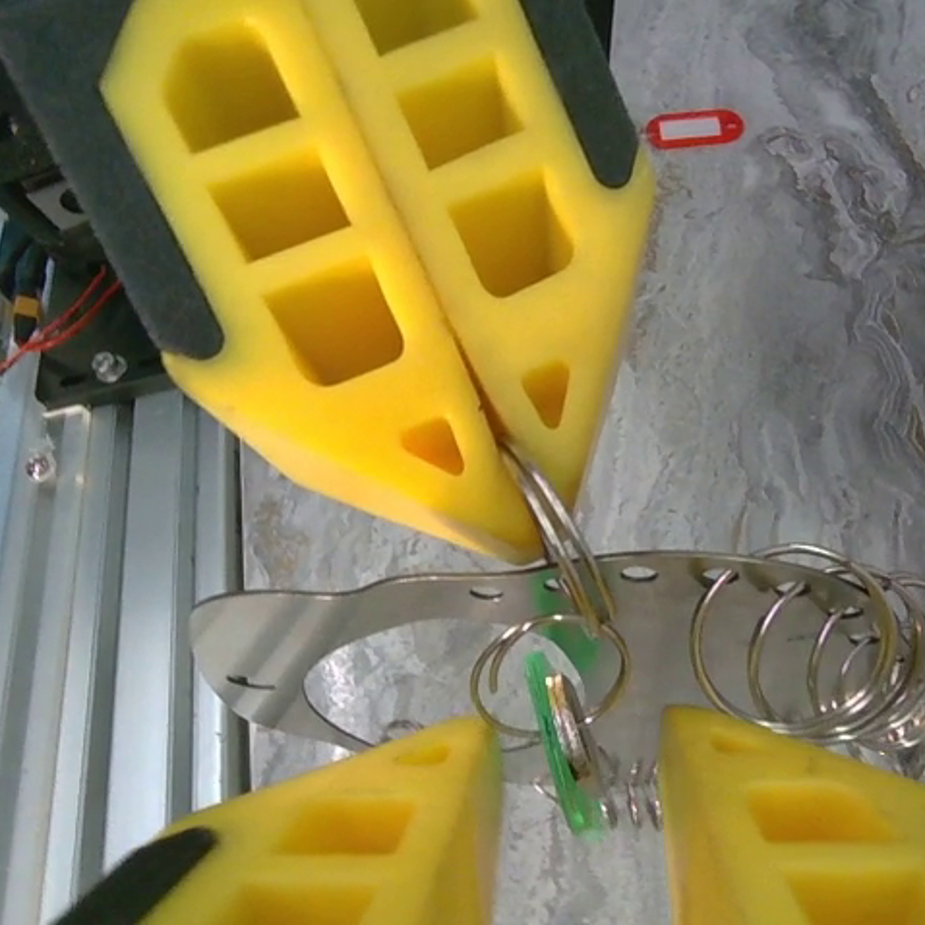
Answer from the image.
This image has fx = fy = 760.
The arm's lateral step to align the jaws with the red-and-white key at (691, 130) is 6 cm to the right.
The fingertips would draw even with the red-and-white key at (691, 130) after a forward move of 35 cm.
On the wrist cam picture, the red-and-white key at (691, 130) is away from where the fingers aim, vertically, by 6 cm up.
